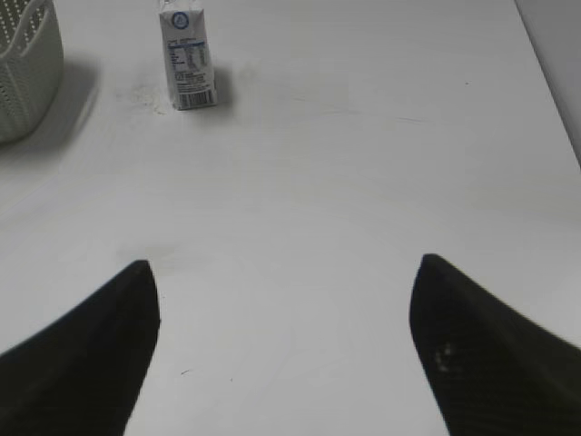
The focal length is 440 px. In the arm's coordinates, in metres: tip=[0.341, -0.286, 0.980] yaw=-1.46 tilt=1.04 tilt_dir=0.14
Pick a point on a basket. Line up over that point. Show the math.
Basket: at (31, 44)
Going straight down, the gripper lands at: (302, 418)
Gap right in the image ≈ -0.206 m
Gap up in the image ≈ 0.263 m
Image right, in the arm's axes = (cos(yaw), sin(yaw)) = (cos(-1.46), sin(-1.46)) = (0.111, -0.994)
Image up, in the arm's axes = (-sin(yaw), cos(yaw)) = (0.994, 0.111)
Move = gap right × image right + gap up × image up = -0.206 × (0.111, -0.994) + 0.263 × (0.994, 0.111) = (0.239, 0.234) m
Goal = tip + move = (0.341, -0.286) + (0.239, 0.234) = (0.580, -0.052) m
Length of the move = √(0.239² + 0.234²) = 0.334 m
Lined up before the move (within 0.02 m)? 0.334 ≥ 0.02, so no
